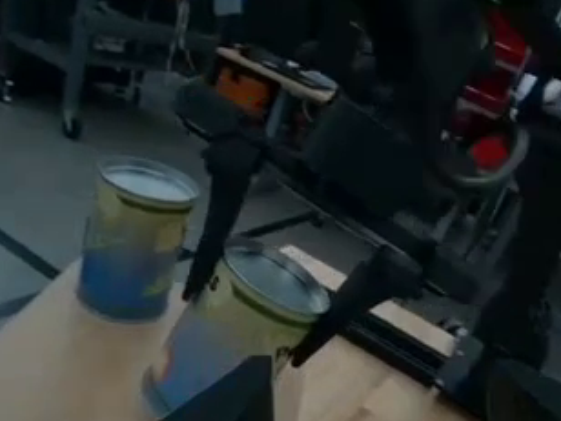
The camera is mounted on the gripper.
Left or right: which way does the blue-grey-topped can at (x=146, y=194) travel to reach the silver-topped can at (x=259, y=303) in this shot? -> right
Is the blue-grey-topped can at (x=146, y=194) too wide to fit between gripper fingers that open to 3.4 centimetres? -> yes
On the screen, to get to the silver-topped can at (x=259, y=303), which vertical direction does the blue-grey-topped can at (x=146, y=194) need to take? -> down
